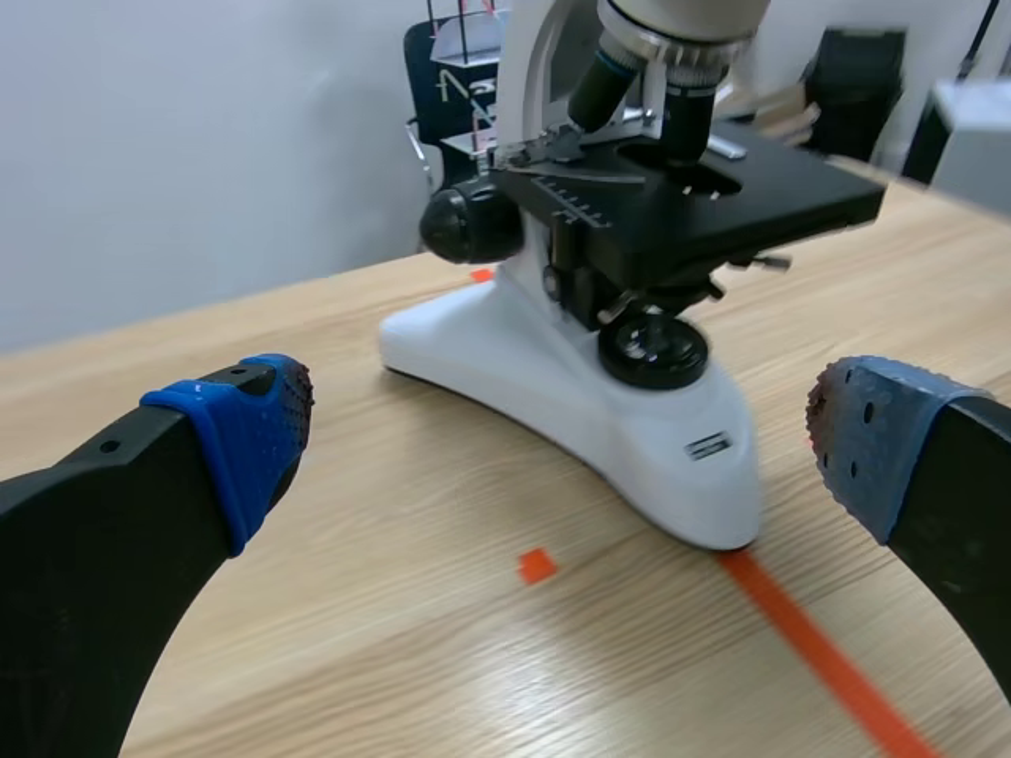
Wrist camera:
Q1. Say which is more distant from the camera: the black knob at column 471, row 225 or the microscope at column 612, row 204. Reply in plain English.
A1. The black knob is farther.

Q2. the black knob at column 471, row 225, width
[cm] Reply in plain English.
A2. Best guess: 6.0 cm.

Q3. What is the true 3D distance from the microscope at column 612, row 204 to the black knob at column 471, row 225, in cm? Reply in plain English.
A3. About 13.2 cm, straight-line.

